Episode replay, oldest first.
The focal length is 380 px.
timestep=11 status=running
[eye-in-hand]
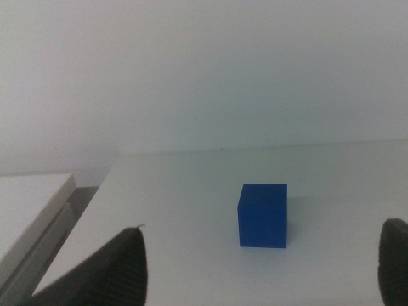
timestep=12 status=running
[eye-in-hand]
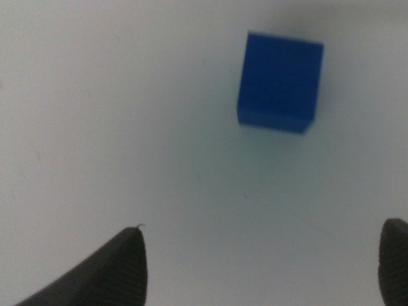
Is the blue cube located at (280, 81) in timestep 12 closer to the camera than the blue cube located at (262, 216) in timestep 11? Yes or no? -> Yes.
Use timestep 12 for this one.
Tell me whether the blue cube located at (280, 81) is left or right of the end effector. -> right
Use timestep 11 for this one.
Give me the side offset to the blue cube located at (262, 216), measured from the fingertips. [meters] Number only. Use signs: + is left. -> -0.010
